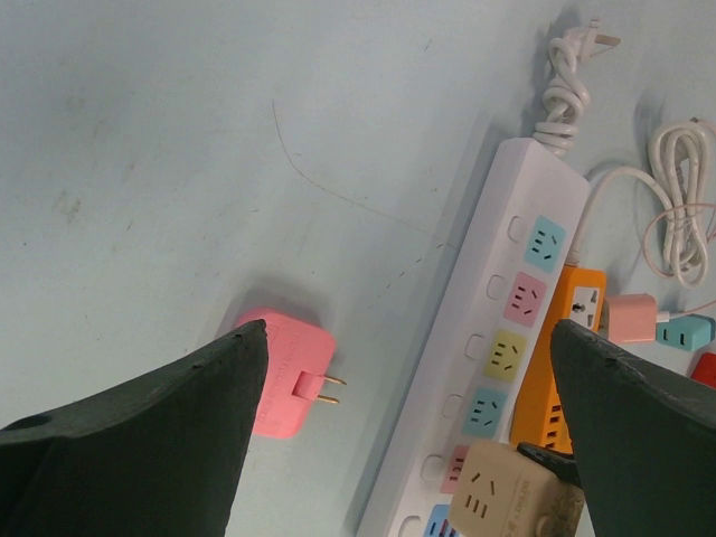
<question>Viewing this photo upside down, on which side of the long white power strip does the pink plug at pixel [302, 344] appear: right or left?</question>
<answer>Right</answer>
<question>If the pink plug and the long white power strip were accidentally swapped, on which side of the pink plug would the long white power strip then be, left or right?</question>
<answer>Left</answer>
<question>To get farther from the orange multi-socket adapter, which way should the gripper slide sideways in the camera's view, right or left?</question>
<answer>Left</answer>
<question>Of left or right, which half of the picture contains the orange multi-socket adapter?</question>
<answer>Right</answer>
